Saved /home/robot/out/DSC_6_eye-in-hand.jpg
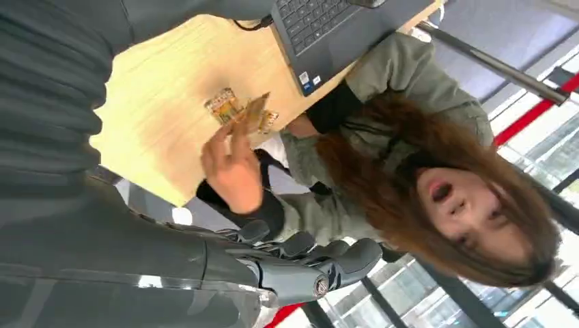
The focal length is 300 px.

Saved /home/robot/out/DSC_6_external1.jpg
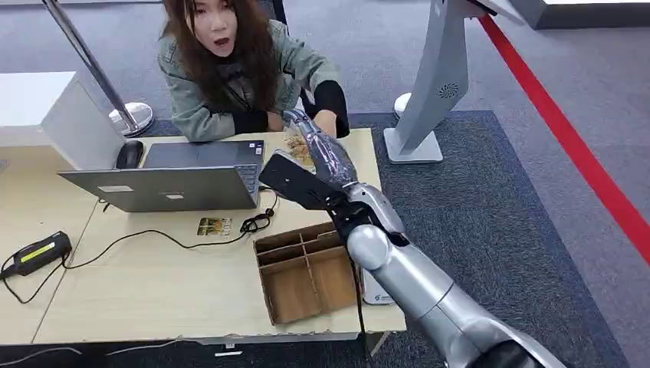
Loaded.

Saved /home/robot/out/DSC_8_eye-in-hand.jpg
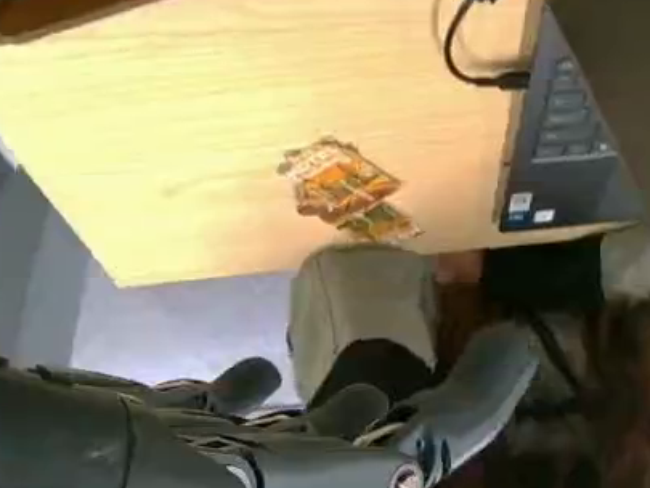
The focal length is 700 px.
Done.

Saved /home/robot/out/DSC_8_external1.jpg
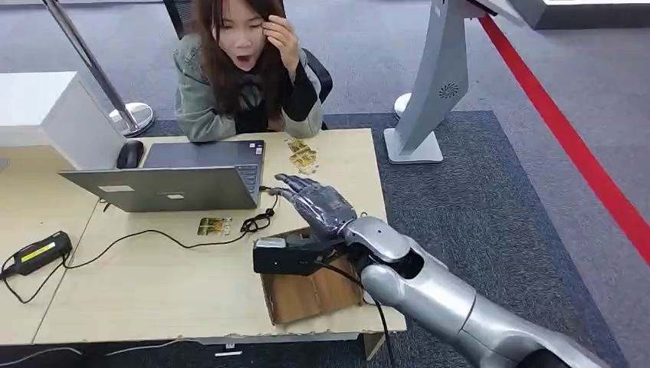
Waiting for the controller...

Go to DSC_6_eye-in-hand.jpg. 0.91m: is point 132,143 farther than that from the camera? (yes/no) No.
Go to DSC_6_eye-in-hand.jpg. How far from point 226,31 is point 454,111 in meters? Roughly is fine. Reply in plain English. 0.47m
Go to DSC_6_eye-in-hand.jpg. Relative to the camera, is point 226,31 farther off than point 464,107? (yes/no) No.
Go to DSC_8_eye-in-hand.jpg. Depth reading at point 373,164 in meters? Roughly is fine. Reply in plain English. I'd estimate 0.53m.
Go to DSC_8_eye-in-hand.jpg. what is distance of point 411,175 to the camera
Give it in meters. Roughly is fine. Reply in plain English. That's 0.55m.
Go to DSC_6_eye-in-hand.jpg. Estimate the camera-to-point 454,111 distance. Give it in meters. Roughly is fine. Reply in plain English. Roughly 0.60m.
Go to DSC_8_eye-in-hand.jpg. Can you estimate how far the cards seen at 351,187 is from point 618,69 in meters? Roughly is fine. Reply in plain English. approx 0.26m
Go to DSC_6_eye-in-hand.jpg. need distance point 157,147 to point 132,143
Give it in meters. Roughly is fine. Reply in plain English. Roughly 0.04m.
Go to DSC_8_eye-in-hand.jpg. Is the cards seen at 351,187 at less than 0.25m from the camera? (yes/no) No.
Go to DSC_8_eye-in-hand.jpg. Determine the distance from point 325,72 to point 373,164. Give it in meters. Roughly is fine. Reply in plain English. They're about 0.11m apart.
